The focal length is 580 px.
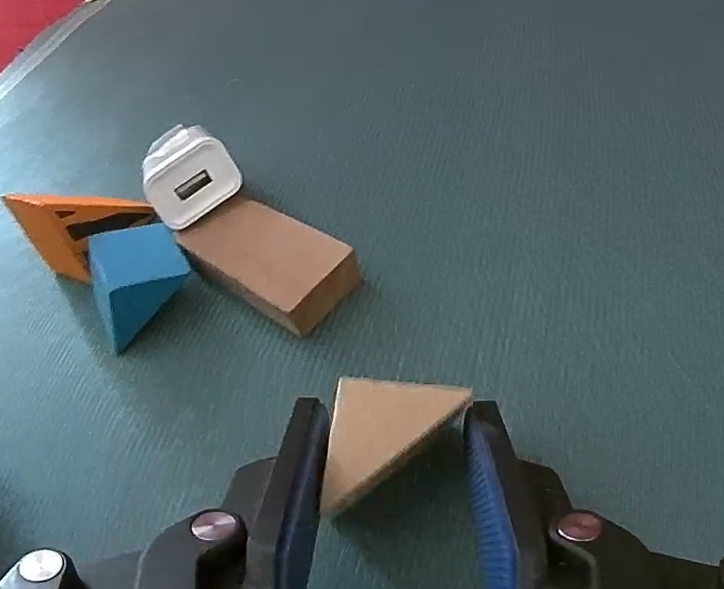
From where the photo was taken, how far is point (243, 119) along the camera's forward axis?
0.244 metres

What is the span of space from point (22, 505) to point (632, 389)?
0.170 m

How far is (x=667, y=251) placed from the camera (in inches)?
6.21

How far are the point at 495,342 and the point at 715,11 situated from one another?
0.842 ft

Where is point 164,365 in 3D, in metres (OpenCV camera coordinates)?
(-0.058, 0.021, 0.164)

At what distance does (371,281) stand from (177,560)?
0.112 m

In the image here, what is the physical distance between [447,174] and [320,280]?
0.227 feet

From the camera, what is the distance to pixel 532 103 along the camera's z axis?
0.710ft

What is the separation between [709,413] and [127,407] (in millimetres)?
157

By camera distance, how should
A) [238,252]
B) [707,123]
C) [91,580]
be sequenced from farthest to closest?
[707,123]
[238,252]
[91,580]

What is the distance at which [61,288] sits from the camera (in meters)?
0.195

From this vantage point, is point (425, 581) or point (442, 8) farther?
point (442, 8)

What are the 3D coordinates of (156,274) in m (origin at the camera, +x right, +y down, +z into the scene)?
(-0.060, -0.005, 0.162)

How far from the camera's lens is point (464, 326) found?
15.5 cm

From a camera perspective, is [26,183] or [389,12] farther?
[389,12]

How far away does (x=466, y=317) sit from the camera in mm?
156

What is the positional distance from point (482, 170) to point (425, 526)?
12.3cm

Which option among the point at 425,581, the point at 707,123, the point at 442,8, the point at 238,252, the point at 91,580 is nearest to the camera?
the point at 91,580

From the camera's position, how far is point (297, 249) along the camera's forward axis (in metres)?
0.164

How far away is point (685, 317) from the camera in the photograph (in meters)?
0.142

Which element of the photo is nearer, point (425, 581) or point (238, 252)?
point (425, 581)

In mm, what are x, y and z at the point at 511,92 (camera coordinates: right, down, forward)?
(61, -83, 224)

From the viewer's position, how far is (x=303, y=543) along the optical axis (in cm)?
8.8
